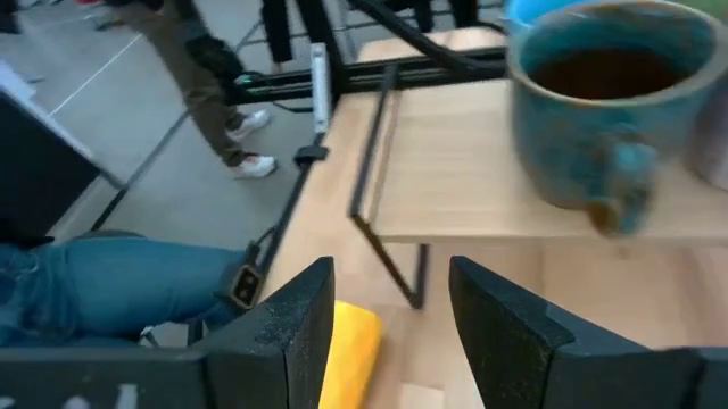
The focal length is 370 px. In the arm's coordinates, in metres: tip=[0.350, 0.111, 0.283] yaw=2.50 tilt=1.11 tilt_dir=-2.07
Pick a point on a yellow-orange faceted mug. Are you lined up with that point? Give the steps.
Yellow-orange faceted mug: pixel (350, 347)
Going straight down, the gripper lands: below the picture
Error right in the picture ≈ -0.087 m
Error up in the picture ≈ 0.068 m
Picture right, in the arm's axes = (cos(yaw), sin(yaw)) = (cos(2.50), sin(2.50)) = (-0.801, 0.598)
Picture up, in the arm's axes = (-sin(yaw), cos(yaw)) = (-0.598, -0.801)
Move = error right · picture right + error up · picture up = -0.087 · (-0.801, 0.598) + 0.068 · (-0.598, -0.801) = (0.029, -0.106) m
Goal = tip + move = (0.350, 0.111) + (0.029, -0.106) = (0.379, 0.005) m
Distance to move = √(0.029² + (-0.106)²) = 0.110 m
Lined up (within 0.02 m)? 0.110 ≥ 0.02, so no
